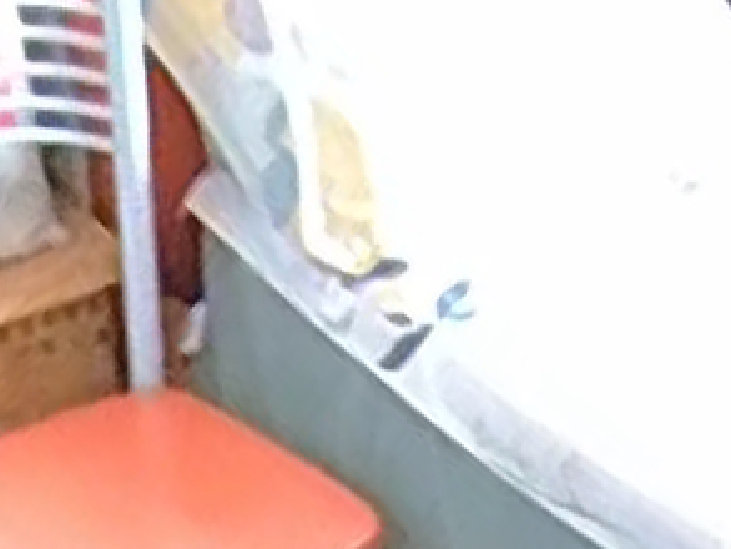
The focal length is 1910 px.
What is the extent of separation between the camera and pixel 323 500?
1.697m

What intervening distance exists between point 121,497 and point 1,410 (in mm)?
141

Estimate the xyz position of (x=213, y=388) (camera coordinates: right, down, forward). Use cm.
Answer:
(-14.9, 11.2, 189.6)

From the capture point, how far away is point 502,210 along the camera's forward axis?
1838 millimetres

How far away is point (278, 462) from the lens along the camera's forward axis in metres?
1.742

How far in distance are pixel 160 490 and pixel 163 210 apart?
10.48 inches

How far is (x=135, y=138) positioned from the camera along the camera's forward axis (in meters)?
1.788

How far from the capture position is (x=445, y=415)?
162.6cm

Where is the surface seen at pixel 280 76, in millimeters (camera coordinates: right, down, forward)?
(-77, -183, 1781)

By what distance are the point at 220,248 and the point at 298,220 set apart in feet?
0.347

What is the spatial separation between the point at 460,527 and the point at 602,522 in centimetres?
18.8

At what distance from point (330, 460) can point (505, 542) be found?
0.236m

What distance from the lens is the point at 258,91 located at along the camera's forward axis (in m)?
1.783

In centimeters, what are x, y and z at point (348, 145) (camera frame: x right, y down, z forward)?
(-1.5, -11.7, 175.1)

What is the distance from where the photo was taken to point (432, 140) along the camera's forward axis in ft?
5.865

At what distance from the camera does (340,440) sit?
175.0 centimetres

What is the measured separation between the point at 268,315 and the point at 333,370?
0.312 ft

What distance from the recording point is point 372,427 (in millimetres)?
1712
